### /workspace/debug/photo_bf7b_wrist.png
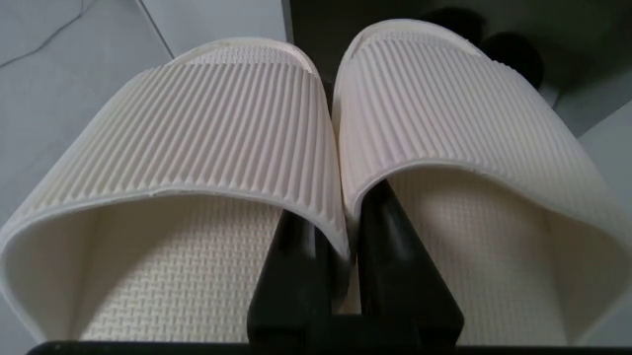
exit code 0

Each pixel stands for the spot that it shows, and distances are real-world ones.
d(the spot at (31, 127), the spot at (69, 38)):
38.1 centimeters.
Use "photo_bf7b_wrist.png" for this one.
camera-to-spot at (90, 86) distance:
101.9 centimeters.
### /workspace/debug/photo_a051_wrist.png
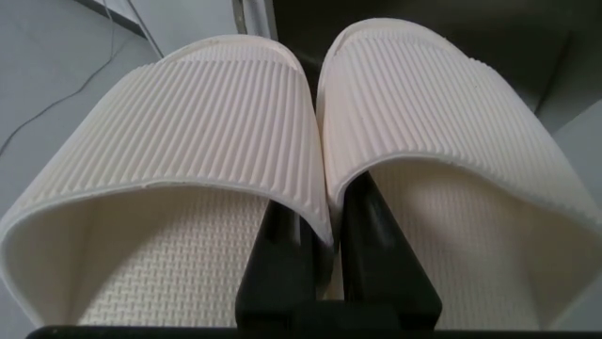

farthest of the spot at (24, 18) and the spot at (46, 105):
The spot at (24, 18).
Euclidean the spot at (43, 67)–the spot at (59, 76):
12.0 centimeters.
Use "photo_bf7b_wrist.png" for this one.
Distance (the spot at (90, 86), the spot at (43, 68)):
21.7 centimeters.
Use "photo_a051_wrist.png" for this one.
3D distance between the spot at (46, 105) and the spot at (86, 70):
22.0 centimeters.
